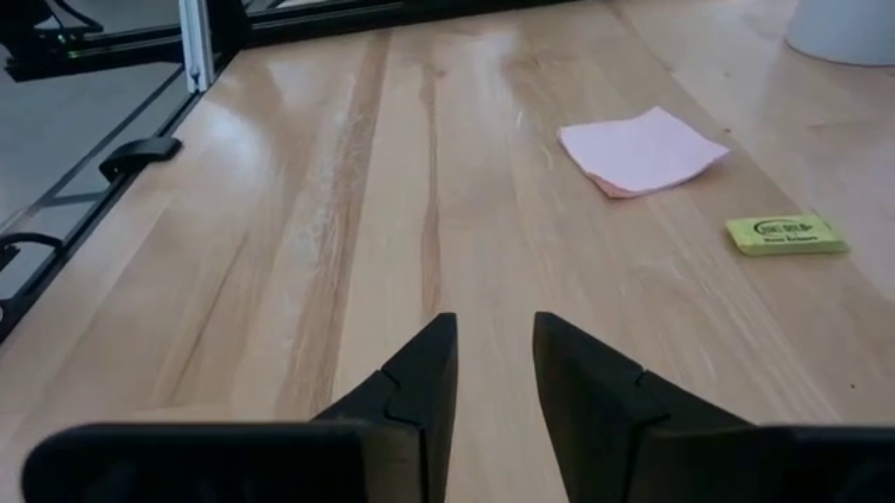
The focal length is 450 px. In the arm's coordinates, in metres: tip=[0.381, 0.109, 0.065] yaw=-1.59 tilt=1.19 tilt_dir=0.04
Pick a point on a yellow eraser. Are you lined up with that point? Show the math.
Yellow eraser: pixel (800, 232)
Spot straight below the gripper: (512, 461)
Gap right in the picture ≈ 0.146 m
Gap up in the picture ≈ 0.096 m
Picture right, in the arm's axes = (cos(yaw), sin(yaw)) = (cos(-1.59), sin(-1.59)) = (-0.019, -1.000)
Picture up, in the arm's axes = (-sin(yaw), cos(yaw)) = (1.000, -0.019)
Move = gap right × picture right + gap up × picture up = 0.146 × (-0.019, -1.000) + 0.096 × (1.000, -0.019) = (0.093, -0.148) m
Target = tip + move = (0.381, 0.109) + (0.093, -0.148) = (0.474, -0.039) m
Distance to move = √(0.093² + (-0.148)²) = 0.175 m
Lined up (within 0.02 m)? 0.175 ≥ 0.02, so no
